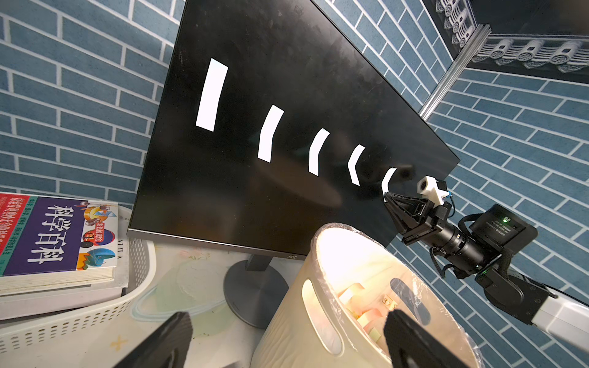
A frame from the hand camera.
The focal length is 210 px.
Measured at the fingertips, my distance to the white bin at (309,338) is 212 mm.
To reach the white basket at (105,316), the hand has to go left.
The black monitor lies roughly 256 mm from the fingertips.
The approach depth from the fingertips to the white basket at (105,316) is about 165 mm.
Seen from the hand camera, aiming at the white basket at (105,316) calls for a shift down.
